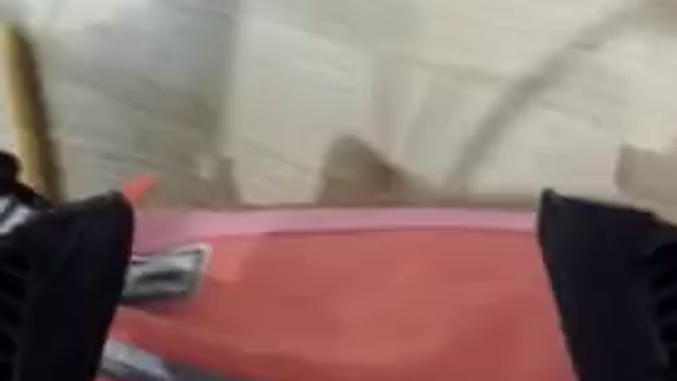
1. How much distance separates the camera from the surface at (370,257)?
27.0 cm
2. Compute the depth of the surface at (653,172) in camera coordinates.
28.0 cm
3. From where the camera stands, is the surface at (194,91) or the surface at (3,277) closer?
The surface at (3,277)
